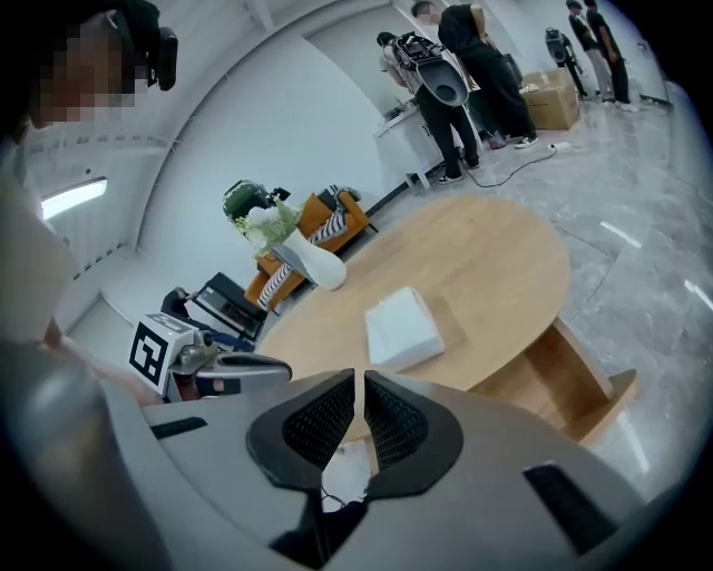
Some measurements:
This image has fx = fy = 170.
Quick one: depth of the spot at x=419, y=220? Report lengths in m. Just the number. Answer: 0.446
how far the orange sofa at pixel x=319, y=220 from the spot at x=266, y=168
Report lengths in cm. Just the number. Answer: 91.6
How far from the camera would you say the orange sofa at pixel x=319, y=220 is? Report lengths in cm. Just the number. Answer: 185.3
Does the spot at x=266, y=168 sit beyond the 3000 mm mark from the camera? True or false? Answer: False
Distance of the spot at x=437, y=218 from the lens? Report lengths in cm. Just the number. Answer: 39.7
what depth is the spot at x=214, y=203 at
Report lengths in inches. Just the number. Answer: 64.7
